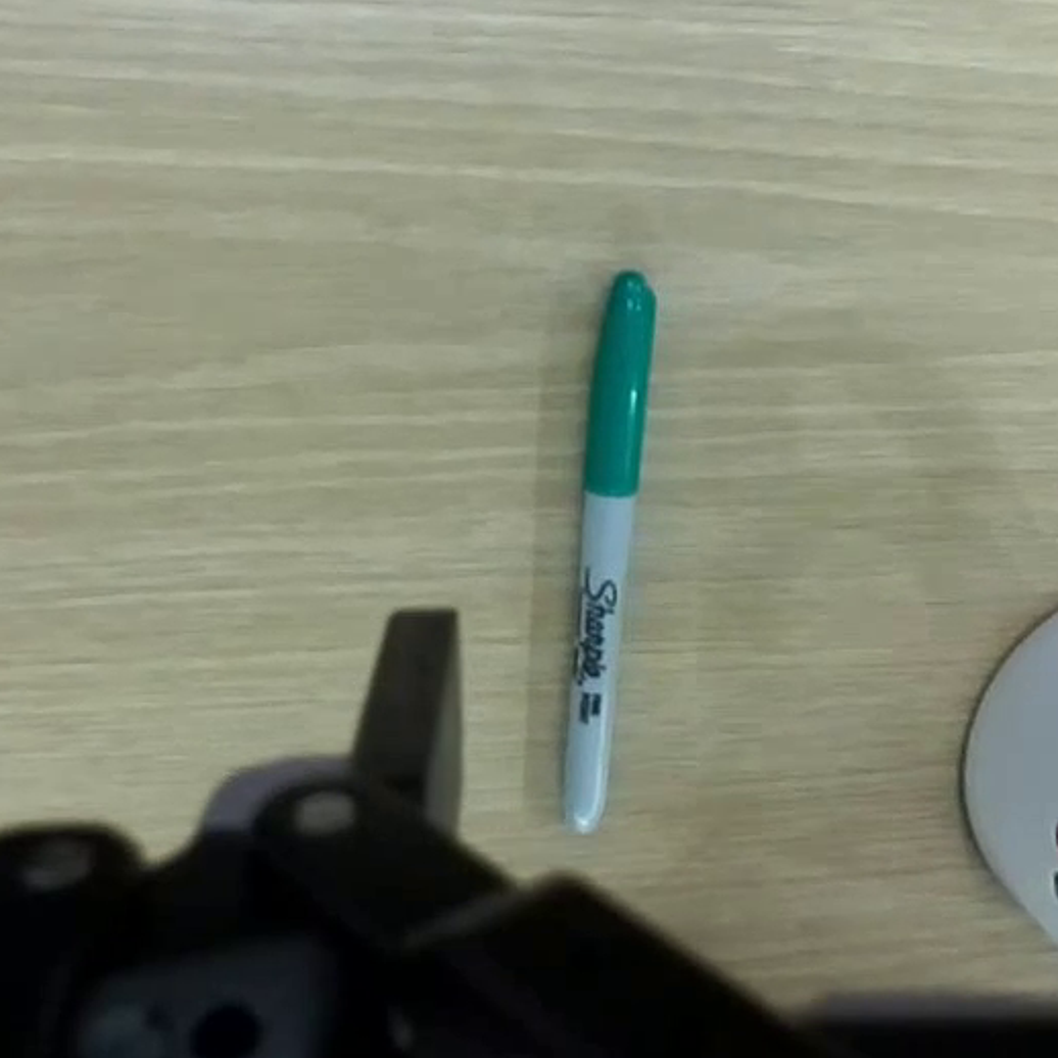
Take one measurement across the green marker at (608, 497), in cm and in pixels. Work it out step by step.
Physical span ≈ 13.7 cm
Endpoints: (577, 830), (630, 272)
Apparent span = sqrt((630 - 577)^2 + (830 - 272)^2) = 561 px
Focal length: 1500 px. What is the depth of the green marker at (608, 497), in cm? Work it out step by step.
Depth = focal length * physical span / apparent span = 1500 * 13.7 / 561 = 36.6 cm
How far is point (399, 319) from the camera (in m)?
0.34
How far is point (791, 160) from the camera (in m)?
0.35
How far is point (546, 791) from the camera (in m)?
0.38
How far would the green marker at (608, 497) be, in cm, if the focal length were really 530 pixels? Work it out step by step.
Depth = focal length * physical span / apparent span = 530 * 13.7 / 561 = 12.9 cm
